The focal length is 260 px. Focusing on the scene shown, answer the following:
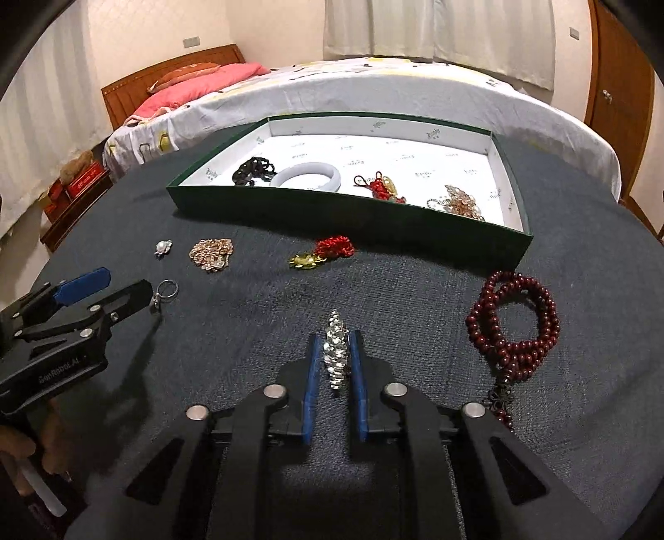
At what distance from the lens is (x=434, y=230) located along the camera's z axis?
0.144 meters

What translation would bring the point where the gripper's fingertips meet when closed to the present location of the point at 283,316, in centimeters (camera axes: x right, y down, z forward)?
(-3.1, -1.5, 1.4)

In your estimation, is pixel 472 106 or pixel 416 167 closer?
pixel 416 167

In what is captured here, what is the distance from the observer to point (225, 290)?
6.34 inches

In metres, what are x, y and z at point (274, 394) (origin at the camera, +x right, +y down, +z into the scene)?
(-0.019, 0.037, 0.073)

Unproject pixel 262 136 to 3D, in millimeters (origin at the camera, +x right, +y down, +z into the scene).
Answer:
(-112, -217, 335)

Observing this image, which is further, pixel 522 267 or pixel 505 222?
pixel 505 222

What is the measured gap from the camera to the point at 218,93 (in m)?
0.830

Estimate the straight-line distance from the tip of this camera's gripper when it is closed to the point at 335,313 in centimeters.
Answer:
2.0

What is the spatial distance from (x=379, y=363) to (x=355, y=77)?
573 mm

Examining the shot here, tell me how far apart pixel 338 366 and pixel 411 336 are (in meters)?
0.042

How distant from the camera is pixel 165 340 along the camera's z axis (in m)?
0.140

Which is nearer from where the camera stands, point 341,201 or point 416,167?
point 341,201

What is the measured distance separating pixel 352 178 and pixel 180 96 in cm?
124.1

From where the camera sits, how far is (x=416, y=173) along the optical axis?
0.229 m

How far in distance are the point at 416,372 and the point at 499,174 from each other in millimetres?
215

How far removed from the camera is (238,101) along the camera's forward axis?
53.7cm

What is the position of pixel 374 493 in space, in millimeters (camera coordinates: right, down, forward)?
(17, 92, 79)

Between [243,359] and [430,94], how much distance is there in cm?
54.6

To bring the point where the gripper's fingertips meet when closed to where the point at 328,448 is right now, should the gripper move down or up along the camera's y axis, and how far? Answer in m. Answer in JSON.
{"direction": "down", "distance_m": 0.040}

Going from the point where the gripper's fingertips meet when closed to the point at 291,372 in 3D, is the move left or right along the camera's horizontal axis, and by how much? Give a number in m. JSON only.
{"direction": "left", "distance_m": 0.017}

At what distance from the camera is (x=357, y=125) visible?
0.981 ft

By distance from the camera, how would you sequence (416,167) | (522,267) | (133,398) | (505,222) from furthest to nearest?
(416,167), (505,222), (522,267), (133,398)

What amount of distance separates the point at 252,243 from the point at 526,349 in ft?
0.643

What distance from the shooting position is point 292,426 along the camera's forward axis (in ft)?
0.208

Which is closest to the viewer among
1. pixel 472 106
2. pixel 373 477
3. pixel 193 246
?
pixel 373 477

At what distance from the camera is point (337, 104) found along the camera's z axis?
0.468 m
